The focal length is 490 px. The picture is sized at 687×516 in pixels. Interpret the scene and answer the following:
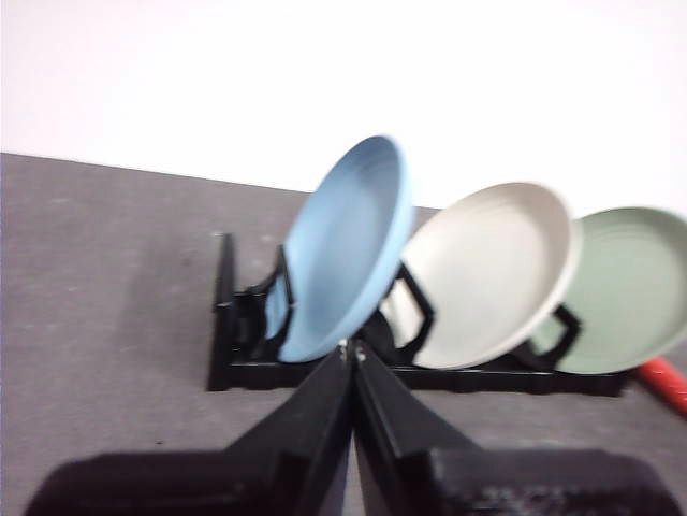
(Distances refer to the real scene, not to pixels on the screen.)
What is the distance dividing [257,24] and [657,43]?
651 millimetres

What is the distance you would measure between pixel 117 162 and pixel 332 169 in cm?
40.6

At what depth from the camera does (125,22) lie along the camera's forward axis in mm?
643

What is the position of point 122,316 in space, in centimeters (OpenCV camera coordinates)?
(-19.8, 5.0, 42.5)

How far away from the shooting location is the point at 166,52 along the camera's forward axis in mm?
671

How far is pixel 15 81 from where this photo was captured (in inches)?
25.19

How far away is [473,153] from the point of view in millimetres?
850

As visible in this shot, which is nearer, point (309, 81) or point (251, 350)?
point (251, 350)

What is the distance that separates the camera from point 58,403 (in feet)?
1.082

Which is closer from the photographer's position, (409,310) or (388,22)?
(409,310)

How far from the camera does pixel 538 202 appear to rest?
46.1 centimetres

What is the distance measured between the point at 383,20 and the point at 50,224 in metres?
0.518

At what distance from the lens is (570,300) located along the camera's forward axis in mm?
515

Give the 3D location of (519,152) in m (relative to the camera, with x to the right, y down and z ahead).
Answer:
(0.297, -0.189, 0.867)

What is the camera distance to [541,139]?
863 millimetres

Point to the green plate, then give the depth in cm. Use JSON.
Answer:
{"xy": [633, 288], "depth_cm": 48.6}

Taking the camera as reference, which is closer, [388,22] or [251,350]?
[251,350]

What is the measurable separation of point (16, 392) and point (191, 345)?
0.407 ft
